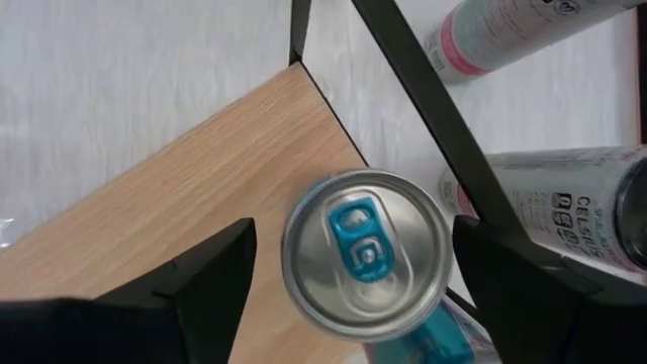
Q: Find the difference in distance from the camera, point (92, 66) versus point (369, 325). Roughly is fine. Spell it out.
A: one hundred fifty-four millimetres
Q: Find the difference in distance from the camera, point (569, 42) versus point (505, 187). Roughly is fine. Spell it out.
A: ninety-one millimetres
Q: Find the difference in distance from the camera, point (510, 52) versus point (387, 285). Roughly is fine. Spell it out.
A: one hundred two millimetres
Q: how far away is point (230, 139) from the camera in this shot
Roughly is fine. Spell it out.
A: two hundred fourteen millimetres
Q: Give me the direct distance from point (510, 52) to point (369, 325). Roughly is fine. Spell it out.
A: one hundred ninety-two millimetres
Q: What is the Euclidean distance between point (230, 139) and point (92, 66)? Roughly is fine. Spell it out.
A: one hundred thirty-nine millimetres
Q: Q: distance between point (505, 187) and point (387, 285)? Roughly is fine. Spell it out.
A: one hundred thirty-nine millimetres
